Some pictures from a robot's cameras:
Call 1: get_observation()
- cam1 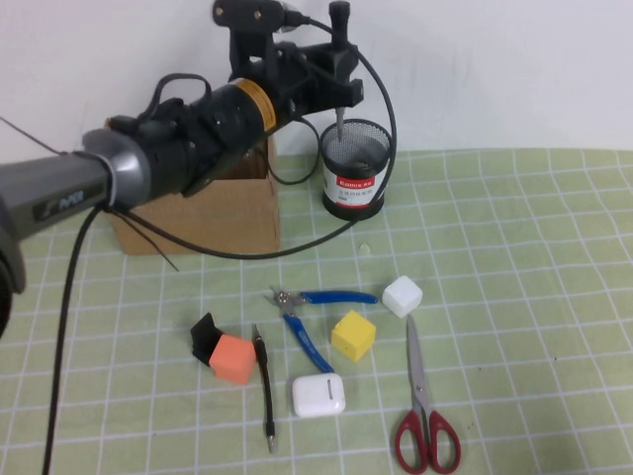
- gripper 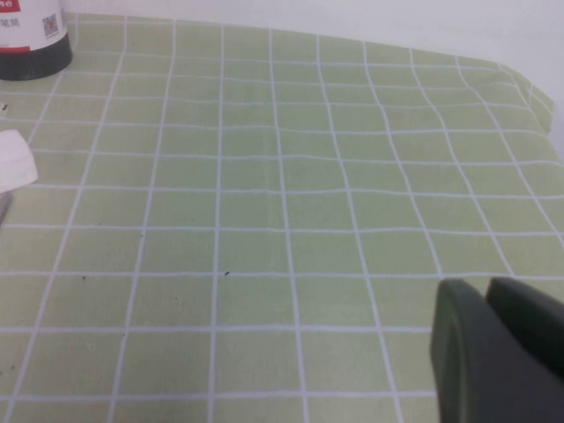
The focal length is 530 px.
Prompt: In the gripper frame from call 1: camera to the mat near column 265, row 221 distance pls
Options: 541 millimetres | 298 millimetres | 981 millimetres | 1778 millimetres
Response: 298 millimetres

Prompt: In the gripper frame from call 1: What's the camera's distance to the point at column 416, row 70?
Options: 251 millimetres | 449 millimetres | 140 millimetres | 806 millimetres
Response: 449 millimetres

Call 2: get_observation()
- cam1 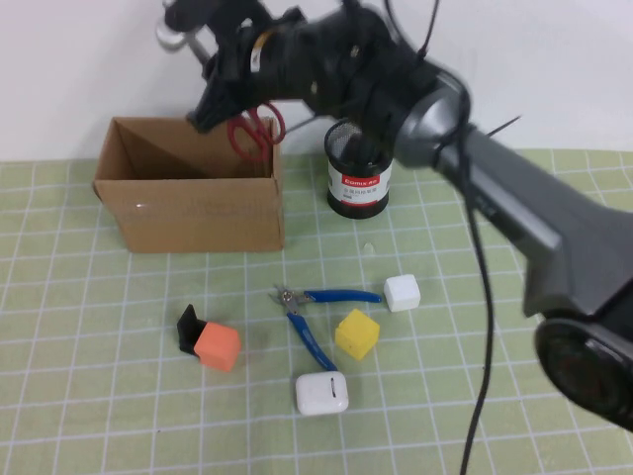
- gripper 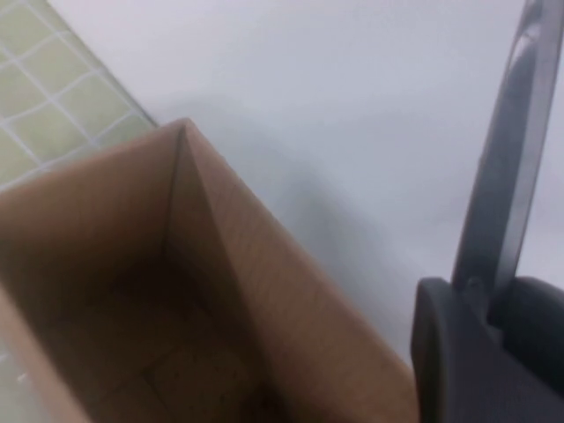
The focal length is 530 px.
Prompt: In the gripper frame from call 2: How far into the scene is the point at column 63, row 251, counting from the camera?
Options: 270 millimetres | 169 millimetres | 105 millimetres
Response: 270 millimetres

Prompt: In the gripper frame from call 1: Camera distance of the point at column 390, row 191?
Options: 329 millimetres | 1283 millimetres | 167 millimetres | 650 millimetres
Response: 329 millimetres

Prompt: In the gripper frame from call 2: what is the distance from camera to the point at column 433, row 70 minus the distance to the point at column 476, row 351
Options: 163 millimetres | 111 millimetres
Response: 163 millimetres

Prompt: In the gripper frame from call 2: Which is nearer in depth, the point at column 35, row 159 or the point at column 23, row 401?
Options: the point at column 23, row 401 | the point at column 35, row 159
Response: the point at column 23, row 401

